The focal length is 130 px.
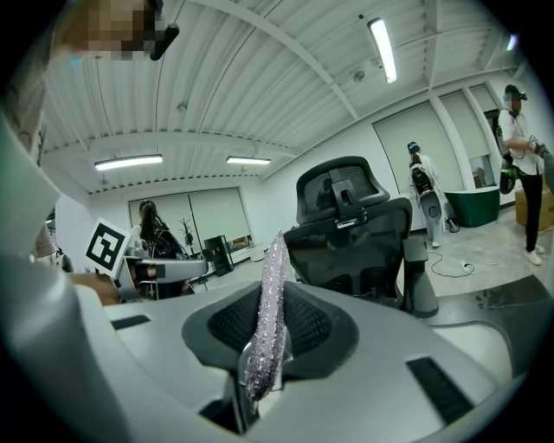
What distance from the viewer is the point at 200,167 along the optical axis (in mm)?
3068

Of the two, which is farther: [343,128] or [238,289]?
[343,128]

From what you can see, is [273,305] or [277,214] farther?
[277,214]

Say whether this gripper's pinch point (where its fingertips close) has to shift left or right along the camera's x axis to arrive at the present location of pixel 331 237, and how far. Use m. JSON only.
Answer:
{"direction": "right", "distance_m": 0.195}

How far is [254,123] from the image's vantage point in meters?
2.146

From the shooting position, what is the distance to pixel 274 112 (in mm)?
1962

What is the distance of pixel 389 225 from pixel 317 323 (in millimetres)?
481

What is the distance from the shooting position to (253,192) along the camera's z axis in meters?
4.723

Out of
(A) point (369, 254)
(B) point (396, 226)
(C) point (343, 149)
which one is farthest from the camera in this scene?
(C) point (343, 149)

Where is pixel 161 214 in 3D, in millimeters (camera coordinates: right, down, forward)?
(-3172, -108, 2942)

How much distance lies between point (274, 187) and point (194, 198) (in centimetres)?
272.3

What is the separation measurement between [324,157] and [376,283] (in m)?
3.477

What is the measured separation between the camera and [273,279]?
10.2 centimetres

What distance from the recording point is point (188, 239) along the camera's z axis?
123.77 inches

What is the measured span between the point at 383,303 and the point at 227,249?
147.83 inches

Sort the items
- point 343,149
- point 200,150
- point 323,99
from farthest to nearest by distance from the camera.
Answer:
point 343,149
point 200,150
point 323,99

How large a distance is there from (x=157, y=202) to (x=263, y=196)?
3512 mm

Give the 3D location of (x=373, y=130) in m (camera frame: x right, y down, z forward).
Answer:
(2.233, -2.008, 2.221)

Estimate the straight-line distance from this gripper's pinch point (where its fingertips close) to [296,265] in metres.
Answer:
0.422

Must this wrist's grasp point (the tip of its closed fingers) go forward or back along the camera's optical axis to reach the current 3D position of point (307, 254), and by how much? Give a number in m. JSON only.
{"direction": "forward", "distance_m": 0.365}

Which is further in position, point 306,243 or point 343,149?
point 343,149

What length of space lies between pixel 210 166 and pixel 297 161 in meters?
2.550

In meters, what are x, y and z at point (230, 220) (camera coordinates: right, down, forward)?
(-1.497, 0.072, 4.207)

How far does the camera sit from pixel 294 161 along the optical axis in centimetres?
389.8

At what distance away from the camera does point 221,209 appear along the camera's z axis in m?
4.063

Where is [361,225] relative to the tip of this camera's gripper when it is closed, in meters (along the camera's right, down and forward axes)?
(0.267, -0.031, 0.248)

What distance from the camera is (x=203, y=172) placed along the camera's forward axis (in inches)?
134.00
